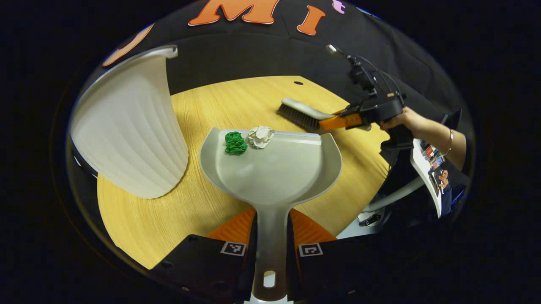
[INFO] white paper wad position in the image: (x=260, y=137)
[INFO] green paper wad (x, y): (x=235, y=143)
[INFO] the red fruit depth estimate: Not visible.
